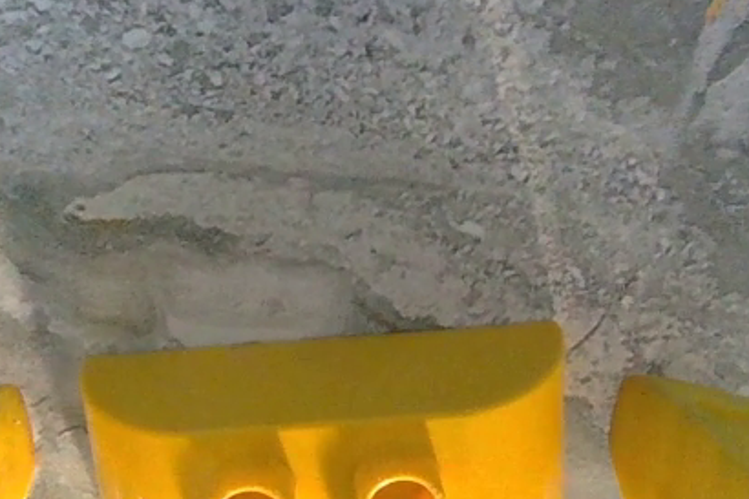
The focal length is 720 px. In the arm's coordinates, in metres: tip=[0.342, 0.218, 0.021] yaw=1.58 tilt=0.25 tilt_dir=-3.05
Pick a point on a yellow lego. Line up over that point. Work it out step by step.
Yellow lego: pixel (391, 457)
Spot straight below the gripper: (322, 417)
Error right in the picture ≈ 0.008 m
Error up in the picture ≈ 0.005 m, ignoring height (the point only appears below the landing spot because of the viewpoint)
Picture right, in the arm's axes = (cos(yaw), sin(yaw)) = (cos(1.58), sin(1.58)) = (-0.009, 1.000)
Picture up, in the arm's axes = (-sin(yaw), cos(yaw)) = (-1.000, -0.009)
Move = error right · picture right + error up · picture up = 0.008 · (-0.009, 1.000) + 0.005 · (-1.000, -0.009) = (-0.005, 0.008) m
Goal = tip + move = (0.342, 0.218) + (-0.005, 0.008) = (0.337, 0.226) m
Length of the move = √((-0.005)² + 0.008²) = 0.009 m
Lined up before moving (within 0.02 m)? 0.009 < 0.02, so yes
